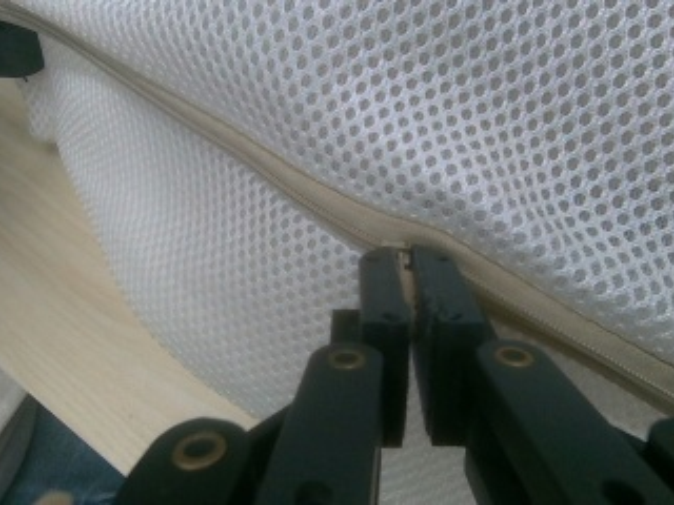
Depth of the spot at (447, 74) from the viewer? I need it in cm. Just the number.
10.9
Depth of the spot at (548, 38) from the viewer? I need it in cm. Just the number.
8.3
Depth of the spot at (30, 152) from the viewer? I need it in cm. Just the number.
23.9
